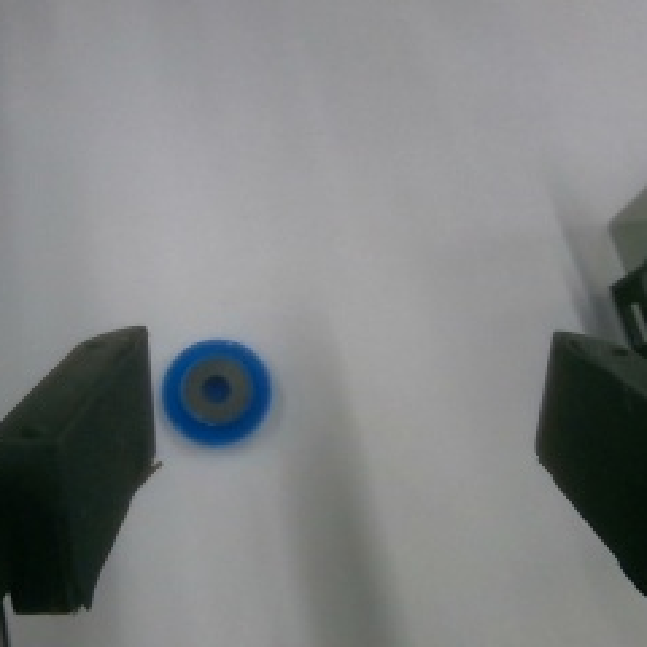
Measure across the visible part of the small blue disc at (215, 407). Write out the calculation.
Physical size ≈ 2.8 cm
Edges: (215, 341), (215, 443)
Size in the image = 443 - 341 = 102 px
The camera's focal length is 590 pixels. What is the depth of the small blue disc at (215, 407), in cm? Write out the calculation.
Distance = focal length · physical size / size in the image = 590 · 2.8 / 102 = 16.2 cm
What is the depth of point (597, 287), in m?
0.186
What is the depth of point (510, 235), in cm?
18.9
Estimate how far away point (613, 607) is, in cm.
15.3
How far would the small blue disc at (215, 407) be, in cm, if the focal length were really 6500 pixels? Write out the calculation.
Distance = focal length · physical size / size in the image = 6500 · 2.8 / 102 = 178.4 cm
